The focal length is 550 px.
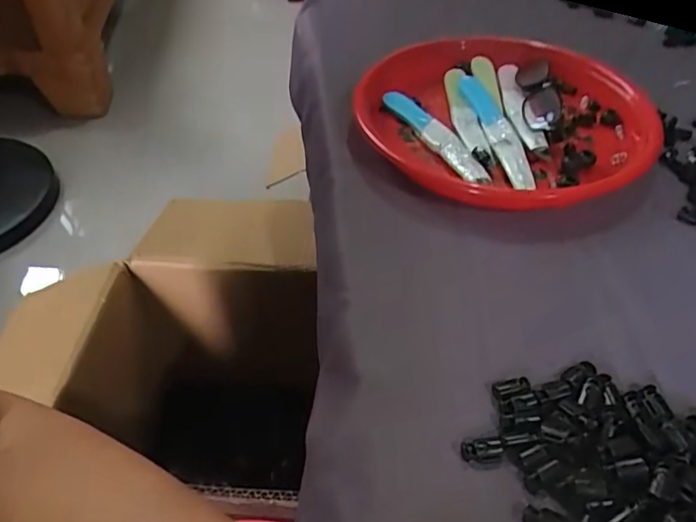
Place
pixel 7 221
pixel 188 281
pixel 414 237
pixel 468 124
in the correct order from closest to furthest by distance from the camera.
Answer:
pixel 414 237
pixel 468 124
pixel 188 281
pixel 7 221

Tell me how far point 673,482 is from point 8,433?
1.037 ft

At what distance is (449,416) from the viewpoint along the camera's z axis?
308 millimetres

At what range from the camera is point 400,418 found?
1.004 ft

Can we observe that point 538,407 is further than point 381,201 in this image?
No

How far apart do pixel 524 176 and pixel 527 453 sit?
23.3 cm

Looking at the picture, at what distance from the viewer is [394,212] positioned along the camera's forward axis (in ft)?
1.435

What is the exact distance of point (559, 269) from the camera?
44.5cm

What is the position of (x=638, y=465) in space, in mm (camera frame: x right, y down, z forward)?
(143, 101, 274)

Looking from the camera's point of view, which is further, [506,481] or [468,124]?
[468,124]

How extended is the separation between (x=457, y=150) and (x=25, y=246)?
1145 mm

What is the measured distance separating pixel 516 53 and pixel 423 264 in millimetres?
266

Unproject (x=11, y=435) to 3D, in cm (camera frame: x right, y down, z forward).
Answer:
(-15.7, 8.1, 25.8)

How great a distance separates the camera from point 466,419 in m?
0.306

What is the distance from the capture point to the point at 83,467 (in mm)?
258

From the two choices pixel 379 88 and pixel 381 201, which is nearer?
pixel 381 201

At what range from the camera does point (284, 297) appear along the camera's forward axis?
719 millimetres

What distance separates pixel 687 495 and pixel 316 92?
17.74 inches

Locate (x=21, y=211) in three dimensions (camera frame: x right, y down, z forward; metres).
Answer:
(-0.692, -0.104, 1.175)

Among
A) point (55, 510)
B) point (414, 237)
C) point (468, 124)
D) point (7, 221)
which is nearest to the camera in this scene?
point (55, 510)

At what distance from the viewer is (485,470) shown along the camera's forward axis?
0.938 ft

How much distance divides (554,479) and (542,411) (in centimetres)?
3.7

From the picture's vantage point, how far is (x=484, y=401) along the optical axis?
12.31 inches
